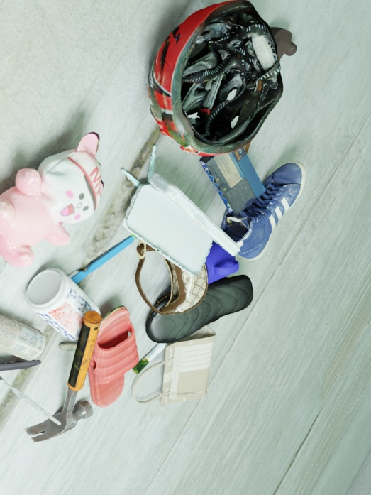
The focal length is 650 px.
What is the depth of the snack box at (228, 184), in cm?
127.2
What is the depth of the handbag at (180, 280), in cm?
122.8
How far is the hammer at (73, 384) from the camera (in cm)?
111.3
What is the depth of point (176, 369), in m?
1.36
